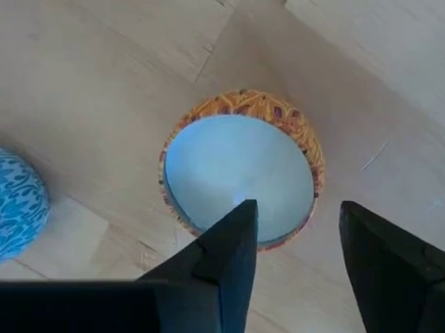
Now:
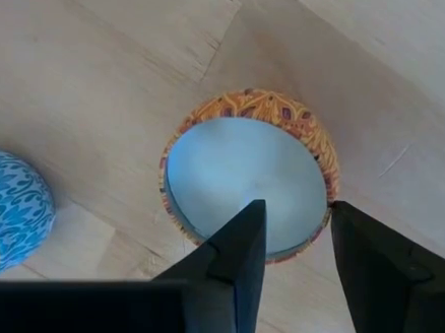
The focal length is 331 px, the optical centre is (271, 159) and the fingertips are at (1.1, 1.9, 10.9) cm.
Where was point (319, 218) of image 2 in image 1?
[306, 208]
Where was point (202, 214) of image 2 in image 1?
[197, 206]
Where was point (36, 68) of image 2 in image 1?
[34, 66]
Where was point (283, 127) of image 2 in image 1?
[275, 124]
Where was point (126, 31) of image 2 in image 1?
[125, 33]
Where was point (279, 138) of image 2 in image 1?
[272, 134]
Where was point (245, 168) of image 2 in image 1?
[239, 161]
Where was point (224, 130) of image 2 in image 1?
[220, 126]
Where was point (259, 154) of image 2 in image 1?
[252, 148]
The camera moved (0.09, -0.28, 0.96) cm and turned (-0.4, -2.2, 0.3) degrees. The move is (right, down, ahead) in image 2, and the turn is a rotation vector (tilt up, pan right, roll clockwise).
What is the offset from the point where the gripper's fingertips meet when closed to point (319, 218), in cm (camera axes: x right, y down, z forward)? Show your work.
Same point in image 1: (306, 208)
Lens distortion: small
With the camera's turn undone = (306, 208) rotated by (0.4, 2.2, -0.3) degrees = (319, 206)
Disparity in y = 206 − 218 = -12 px
Pixels from centre = 206 − 159 = 47 px
Depth = (focal length × move down − pixels from centre × move ahead) / disparity = (331 × (-0.28) − 47 × 0.96) / (-12) = (-92.68 − 45.12) / (-12) = -137.8 / (-12) = 11.5 cm
Right of the camera = (x − centre x) × depth / focal length = (319 − 271) × 11.5 / 331 = 1.7 cm
Down from the camera = (y − centre y) × depth / focal length = (218 − 159) × 11.5 / 331 = 2.0 cm
From the fingertips = (right, down, depth) − fingertips = (1.7, 2.0, 11.5) − (1.1, 1.9, 10.9) = (0.6, 0.1, 0.6) cm
Would the fingertips close on that exact spot? yes
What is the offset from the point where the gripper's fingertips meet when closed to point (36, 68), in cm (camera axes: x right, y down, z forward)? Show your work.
Same point in image 1: (34, 66)
Lens distortion: small
With the camera's turn undone = (34, 66) rotated by (0.4, 2.2, -0.3) degrees = (52, 67)
Disparity in x = 52 − 36 = 16 px
Pixels from centre = 52 − 271 = -219 px
Depth = (focal length × move right − pixels from centre × move ahead) / disparity = (331 × 0.09 − (-219) × 0.96) / 16 = (29.79 − (-210.24)) / 16 = 240.03 / 16 = 15.0 cm
Right of the camera ≈ -10.8 cm
Down from the camera ≈ -4.2 cm
From the fingertips = (right, down, depth) − fingertips = (-10.8, -4.2, 15.0) − (1.1, 1.9, 10.9) = (-11.9, -6.1, 4.1) cm
Would the fingertips close on that exact spot? no
